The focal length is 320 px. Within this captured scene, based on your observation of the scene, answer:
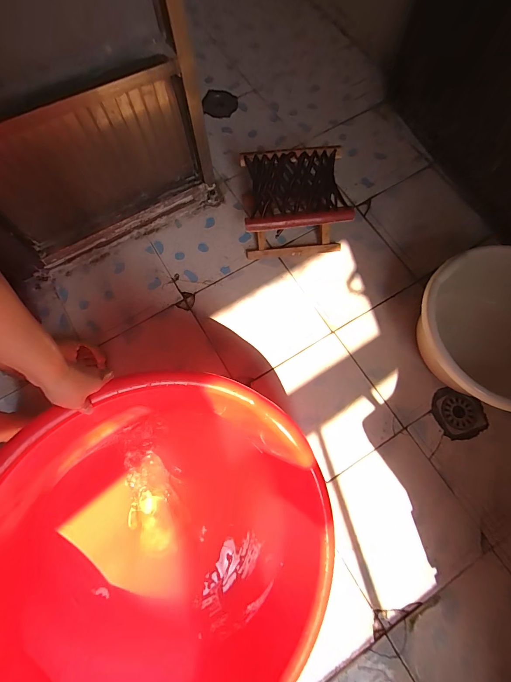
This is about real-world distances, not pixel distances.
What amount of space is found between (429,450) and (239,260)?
0.71 meters

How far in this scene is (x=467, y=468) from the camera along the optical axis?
2.549 feet

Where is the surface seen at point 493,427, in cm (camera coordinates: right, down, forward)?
(59.3, 21.5, 79.6)

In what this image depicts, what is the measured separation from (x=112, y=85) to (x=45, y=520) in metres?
0.86

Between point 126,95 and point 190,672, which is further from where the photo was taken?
point 126,95

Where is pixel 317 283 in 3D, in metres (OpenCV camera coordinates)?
(0.179, -0.164, 0.921)

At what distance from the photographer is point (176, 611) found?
626 millimetres

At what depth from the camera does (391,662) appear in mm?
653

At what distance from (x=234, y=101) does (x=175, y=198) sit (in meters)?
0.54

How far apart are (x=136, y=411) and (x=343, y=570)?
585 millimetres

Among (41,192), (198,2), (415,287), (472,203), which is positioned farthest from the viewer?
(198,2)

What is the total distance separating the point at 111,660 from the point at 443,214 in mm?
1313

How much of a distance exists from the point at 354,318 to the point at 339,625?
2.327 feet

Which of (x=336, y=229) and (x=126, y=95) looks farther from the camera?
(x=336, y=229)

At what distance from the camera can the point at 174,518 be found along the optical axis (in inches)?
25.81

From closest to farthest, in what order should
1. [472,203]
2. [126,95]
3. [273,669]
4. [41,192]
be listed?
[273,669] → [126,95] → [41,192] → [472,203]

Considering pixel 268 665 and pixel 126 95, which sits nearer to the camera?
pixel 268 665

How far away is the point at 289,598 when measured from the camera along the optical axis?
59.6 cm

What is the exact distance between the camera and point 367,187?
1031 millimetres

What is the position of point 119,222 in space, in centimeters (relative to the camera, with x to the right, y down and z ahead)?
(-38.8, -33.6, 90.9)

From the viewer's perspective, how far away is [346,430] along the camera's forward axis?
79.7 cm

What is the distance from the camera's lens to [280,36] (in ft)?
3.94

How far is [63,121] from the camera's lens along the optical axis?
65.9cm
